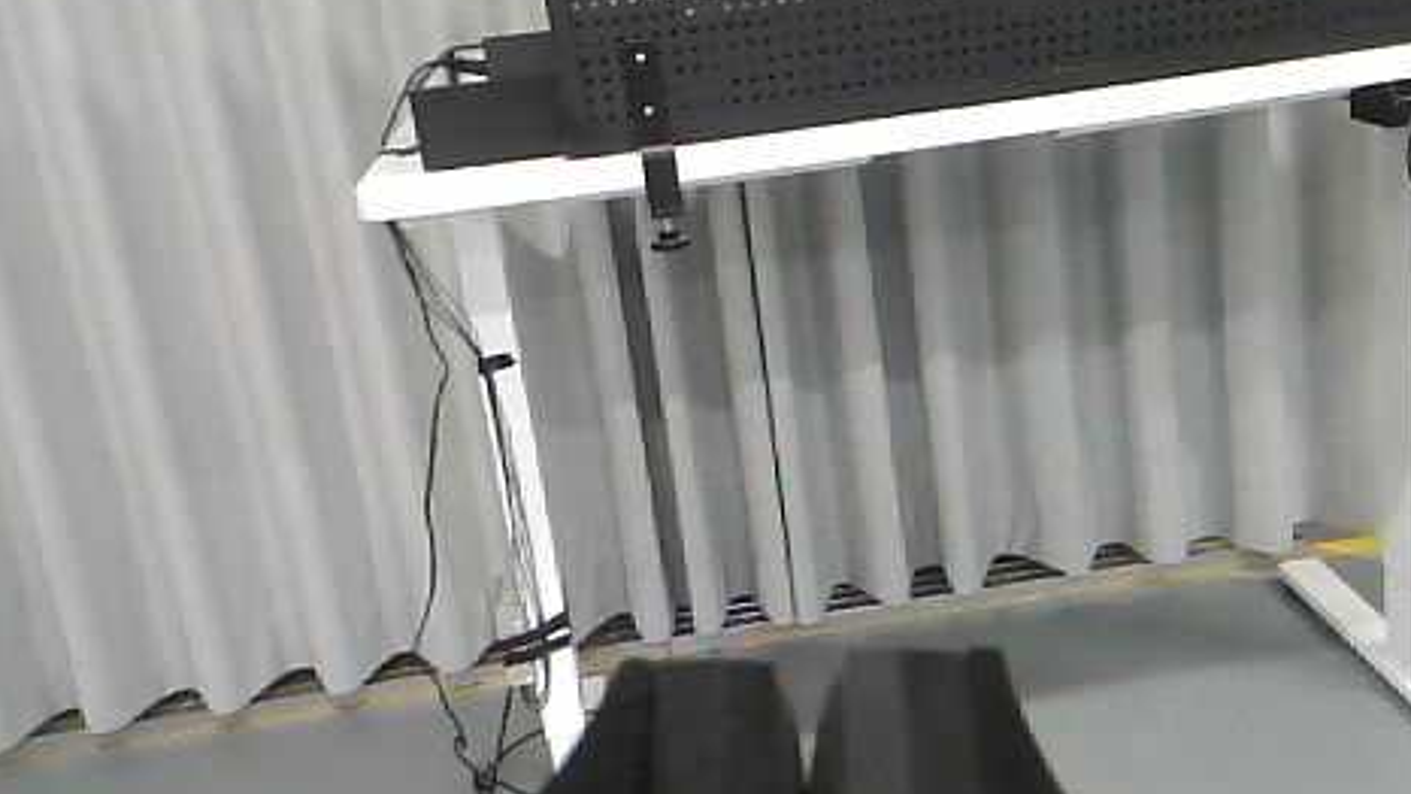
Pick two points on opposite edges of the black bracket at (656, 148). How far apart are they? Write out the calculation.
Physical size ≈ 17.8 cm
Endpoints: (638, 40), (673, 249)
Size in pixels = √((673 − 638)² + (249 − 40)²) = 212 px
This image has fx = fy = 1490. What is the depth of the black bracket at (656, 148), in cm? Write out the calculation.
Depth = focal length × physical size / size in pixels = 1490 × 17.8 / 212 = 125.1 cm
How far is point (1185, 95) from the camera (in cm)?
132.4
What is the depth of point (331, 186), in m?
1.949
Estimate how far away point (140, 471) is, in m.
2.004
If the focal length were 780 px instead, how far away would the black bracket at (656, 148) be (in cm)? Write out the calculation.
Depth = focal length × physical size / size in pixels = 780 × 17.8 / 212 = 65.5 cm
